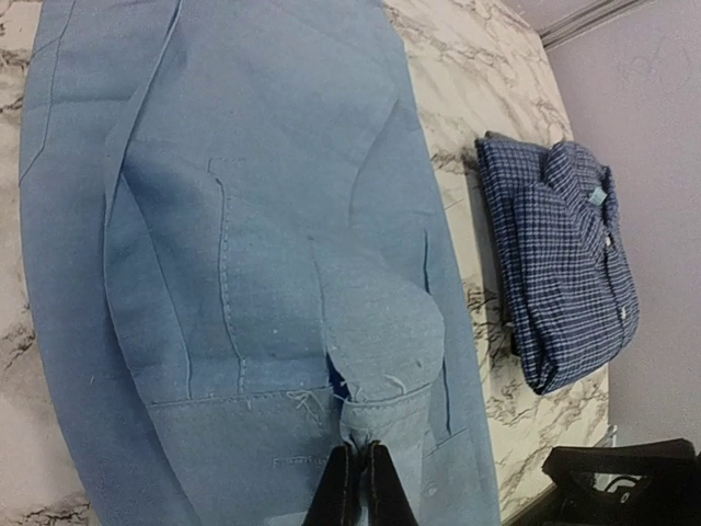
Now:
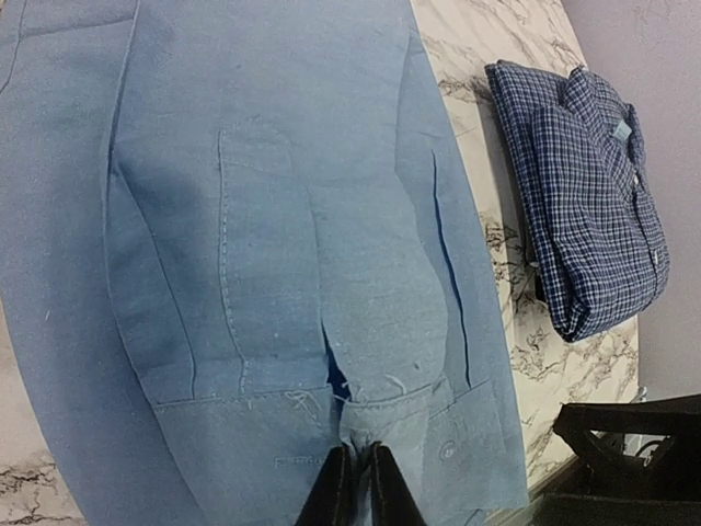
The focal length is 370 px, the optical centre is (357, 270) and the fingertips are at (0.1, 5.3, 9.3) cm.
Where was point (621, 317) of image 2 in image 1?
[588, 370]
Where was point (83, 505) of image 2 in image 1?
out of view
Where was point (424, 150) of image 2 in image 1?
[417, 228]
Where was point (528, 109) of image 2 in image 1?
[512, 183]
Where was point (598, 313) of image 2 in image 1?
[566, 370]
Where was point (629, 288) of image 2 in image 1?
[596, 344]
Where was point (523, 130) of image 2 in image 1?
[506, 204]
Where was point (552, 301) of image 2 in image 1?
[525, 359]
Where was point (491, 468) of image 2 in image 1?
[468, 504]
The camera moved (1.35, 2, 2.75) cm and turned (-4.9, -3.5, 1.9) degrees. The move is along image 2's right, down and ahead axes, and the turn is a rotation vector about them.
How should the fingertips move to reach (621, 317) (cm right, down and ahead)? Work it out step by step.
Match in image 1: (588, 370)
Lens distortion: too large to triangulate
Depth by eye ~ 22.8 cm
Right of the camera ~ 19.9 cm
Down from the camera ~ 3.5 cm
Offset = (right, down, depth) - fingertips = (19.9, 3.5, 22.8) - (0.1, 5.3, 9.3) = (19.8, -1.8, 13.5) cm
Between the fingers? no
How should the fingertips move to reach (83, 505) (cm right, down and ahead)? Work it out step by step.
Match in image 1: out of view, so can't triangulate
Depth by eye ~ 10.1 cm
Right of the camera ~ -11.2 cm
Down from the camera ~ 9.6 cm
Offset = (right, down, depth) - fingertips = (-11.2, 9.6, 10.1) - (0.1, 5.3, 9.3) = (-11.3, 4.3, 0.8) cm
Between the fingers? no
